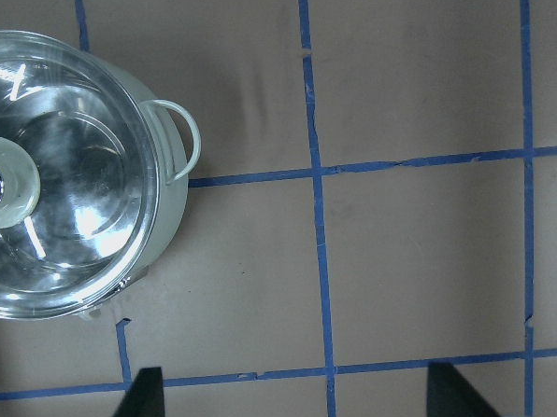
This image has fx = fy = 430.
Getting the TCP in line with the lid @ <32, 91> takes 23.8 cm to the left and 15.2 cm up.
In the pointing direction, the distance still to close between the jaws and the lid @ <32, 91> is 28.7 cm.
